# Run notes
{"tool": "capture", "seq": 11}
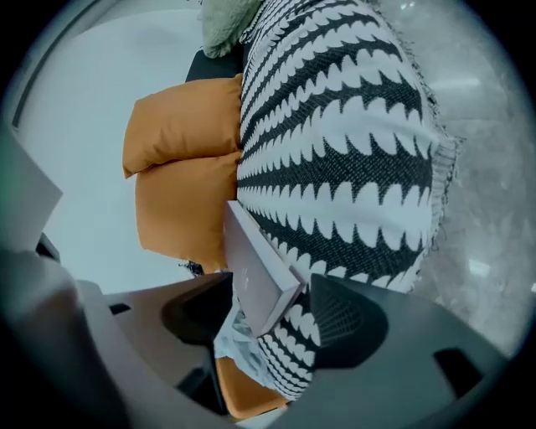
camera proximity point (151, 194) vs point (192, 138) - Point (192, 138)
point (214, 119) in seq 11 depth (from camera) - 29.7 cm
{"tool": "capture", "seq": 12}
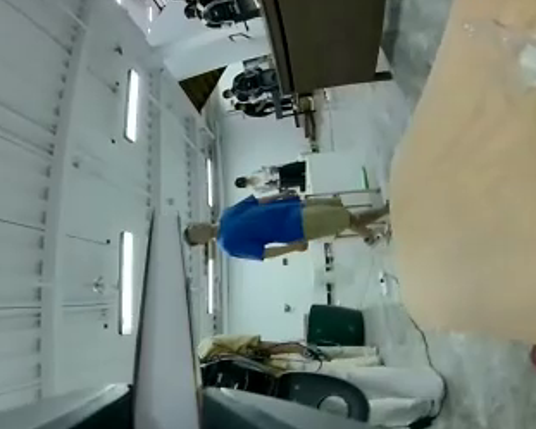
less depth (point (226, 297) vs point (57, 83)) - Point (57, 83)
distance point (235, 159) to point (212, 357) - 532.3 cm
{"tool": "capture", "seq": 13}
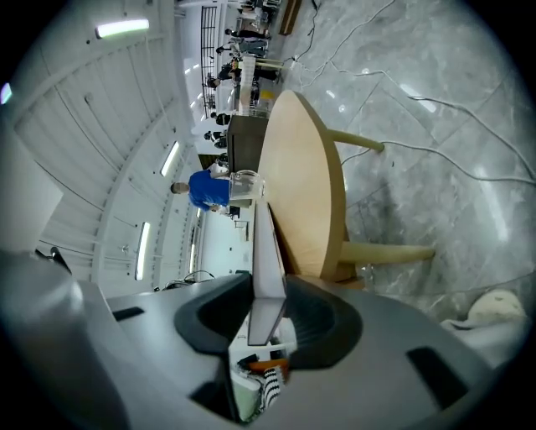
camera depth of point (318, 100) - 83.6 cm
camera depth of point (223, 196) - 179.0 cm
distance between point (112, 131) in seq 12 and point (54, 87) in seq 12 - 104.0 cm
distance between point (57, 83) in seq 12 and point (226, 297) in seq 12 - 487.9 cm
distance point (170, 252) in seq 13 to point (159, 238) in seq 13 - 80.4 cm
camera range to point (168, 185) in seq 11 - 35.2 cm
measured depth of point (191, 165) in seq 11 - 33.7 cm
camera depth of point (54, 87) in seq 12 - 204.0 cm
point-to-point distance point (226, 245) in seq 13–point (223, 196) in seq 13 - 417.5 cm
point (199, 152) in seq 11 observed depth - 32.8 cm
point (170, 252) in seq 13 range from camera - 335.3 cm
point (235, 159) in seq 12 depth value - 613.6 cm
